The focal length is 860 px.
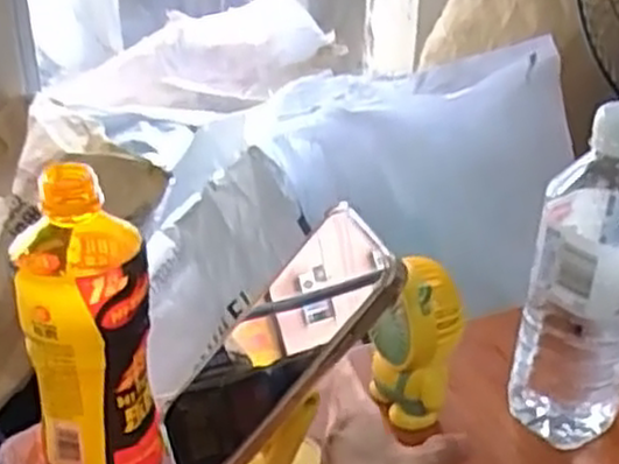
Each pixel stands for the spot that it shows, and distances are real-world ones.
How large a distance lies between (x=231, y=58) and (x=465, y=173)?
0.534 meters

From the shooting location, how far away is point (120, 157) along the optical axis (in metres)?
0.846

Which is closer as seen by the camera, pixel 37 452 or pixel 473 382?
pixel 37 452

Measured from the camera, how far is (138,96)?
1.294 metres

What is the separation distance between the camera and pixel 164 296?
699 millimetres

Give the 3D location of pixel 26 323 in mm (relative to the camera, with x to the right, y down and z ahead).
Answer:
(-143, 46, 431)

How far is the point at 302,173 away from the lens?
103.1 cm

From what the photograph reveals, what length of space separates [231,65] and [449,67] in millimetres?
439

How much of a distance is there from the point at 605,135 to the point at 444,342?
15.1 centimetres

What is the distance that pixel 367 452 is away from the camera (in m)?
0.427

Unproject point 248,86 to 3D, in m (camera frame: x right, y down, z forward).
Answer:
(-0.101, -0.242, 1.439)

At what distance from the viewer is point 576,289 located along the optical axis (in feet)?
1.582

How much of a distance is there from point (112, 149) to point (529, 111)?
0.530m

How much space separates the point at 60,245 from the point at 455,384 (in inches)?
11.02

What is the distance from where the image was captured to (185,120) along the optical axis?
3.947ft

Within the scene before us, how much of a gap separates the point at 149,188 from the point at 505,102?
47.0cm

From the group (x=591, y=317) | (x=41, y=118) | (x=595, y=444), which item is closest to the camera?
(x=591, y=317)

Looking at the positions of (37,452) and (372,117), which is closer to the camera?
(37,452)

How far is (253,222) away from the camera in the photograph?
84.3cm

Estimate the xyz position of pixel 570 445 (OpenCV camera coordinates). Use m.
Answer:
(0.165, 0.136, 0.542)

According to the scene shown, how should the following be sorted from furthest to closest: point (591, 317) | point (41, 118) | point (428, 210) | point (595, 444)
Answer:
point (428, 210) → point (41, 118) → point (595, 444) → point (591, 317)

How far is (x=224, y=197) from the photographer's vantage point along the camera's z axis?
2.723 feet

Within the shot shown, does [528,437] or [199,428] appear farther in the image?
[528,437]
